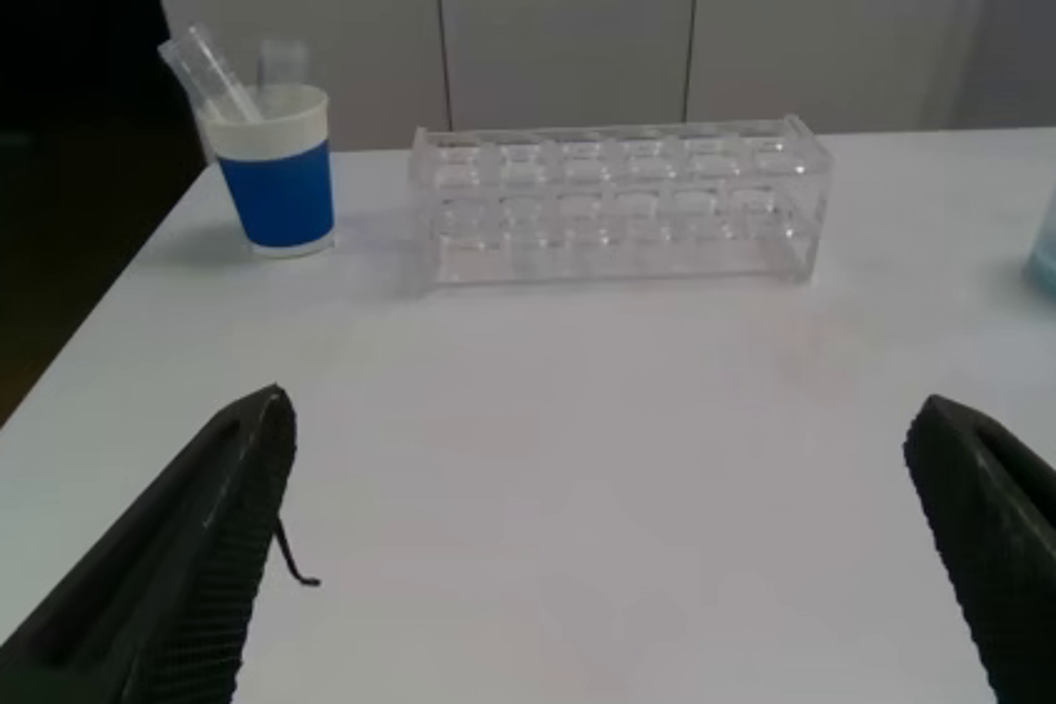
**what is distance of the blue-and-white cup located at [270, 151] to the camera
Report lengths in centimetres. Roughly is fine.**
48 centimetres

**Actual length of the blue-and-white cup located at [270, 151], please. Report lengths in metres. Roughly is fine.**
0.10 metres

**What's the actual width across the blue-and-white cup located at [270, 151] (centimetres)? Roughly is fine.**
6 centimetres

